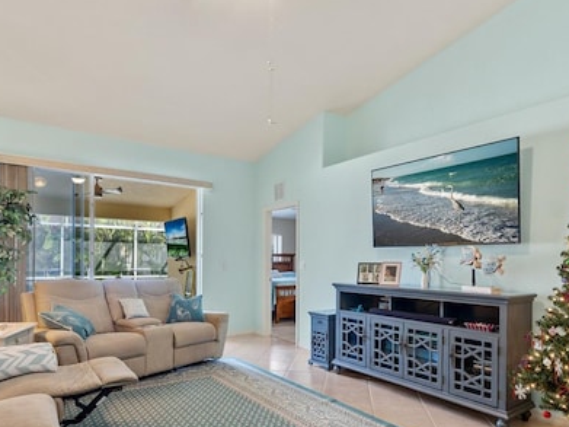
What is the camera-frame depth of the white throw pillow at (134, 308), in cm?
425.0
